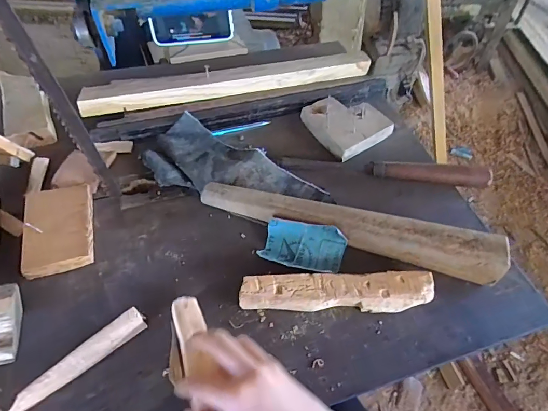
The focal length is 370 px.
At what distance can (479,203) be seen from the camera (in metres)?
1.488

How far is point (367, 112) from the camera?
0.576 m

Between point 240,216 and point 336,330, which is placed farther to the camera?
point 240,216

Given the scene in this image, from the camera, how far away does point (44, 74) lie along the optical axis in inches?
13.87

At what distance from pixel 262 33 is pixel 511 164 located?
123.6 cm

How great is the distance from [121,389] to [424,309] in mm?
315

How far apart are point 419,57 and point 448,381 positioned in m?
1.180

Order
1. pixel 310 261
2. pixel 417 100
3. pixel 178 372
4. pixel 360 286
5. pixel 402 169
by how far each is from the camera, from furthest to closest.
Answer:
pixel 417 100
pixel 402 169
pixel 310 261
pixel 360 286
pixel 178 372

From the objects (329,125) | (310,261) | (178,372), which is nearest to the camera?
(178,372)

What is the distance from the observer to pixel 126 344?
37.6 centimetres

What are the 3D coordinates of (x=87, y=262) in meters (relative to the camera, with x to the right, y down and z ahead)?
(-0.211, 0.065, 0.434)

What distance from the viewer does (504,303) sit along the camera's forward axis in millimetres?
397

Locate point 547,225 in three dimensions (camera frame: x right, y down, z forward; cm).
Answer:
(110.5, 8.1, 141.4)

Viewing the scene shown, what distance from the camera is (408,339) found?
1.236 ft

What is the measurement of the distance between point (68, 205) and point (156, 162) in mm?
117

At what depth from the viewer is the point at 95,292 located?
417mm

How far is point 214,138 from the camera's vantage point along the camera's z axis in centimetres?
56.9

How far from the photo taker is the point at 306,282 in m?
0.398

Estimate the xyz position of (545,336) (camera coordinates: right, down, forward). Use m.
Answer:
(0.873, 0.420, 1.124)

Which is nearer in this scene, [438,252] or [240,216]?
[438,252]

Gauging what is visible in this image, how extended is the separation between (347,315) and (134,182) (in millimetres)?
337

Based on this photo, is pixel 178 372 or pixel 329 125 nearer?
pixel 178 372

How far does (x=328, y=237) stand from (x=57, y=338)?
1.002 feet
